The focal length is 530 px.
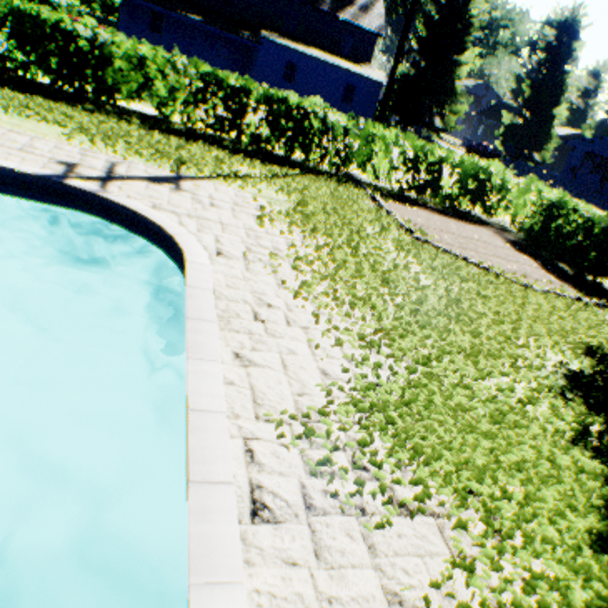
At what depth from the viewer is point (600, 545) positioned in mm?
3929

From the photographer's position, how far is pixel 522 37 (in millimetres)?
76101

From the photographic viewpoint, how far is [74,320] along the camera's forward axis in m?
9.85

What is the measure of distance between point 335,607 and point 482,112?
8447 centimetres

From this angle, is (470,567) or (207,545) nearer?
(207,545)

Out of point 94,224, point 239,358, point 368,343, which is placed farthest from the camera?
point 94,224

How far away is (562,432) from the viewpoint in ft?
18.5

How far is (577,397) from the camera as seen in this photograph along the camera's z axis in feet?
22.0

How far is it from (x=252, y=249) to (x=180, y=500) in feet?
16.1

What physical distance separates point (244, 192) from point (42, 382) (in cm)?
543

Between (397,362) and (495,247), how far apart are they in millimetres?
10130

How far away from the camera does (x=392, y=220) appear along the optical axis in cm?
1384

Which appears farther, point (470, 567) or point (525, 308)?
point (525, 308)

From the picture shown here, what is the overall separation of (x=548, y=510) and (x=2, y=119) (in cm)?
1186

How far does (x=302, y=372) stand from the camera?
216 inches

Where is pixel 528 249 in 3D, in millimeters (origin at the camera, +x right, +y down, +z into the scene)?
(7172, -1738, 16437)

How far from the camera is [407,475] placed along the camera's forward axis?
430 cm

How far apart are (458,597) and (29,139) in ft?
35.1

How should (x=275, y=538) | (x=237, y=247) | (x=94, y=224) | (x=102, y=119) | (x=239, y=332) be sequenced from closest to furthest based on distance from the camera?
(x=275, y=538), (x=239, y=332), (x=237, y=247), (x=94, y=224), (x=102, y=119)

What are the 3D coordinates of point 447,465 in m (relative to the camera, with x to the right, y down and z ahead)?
(1.28, 1.43, 4.46)

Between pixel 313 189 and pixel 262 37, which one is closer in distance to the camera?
pixel 313 189

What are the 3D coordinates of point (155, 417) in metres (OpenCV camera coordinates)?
(-2.37, 1.89, 8.99)

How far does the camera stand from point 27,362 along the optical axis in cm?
971
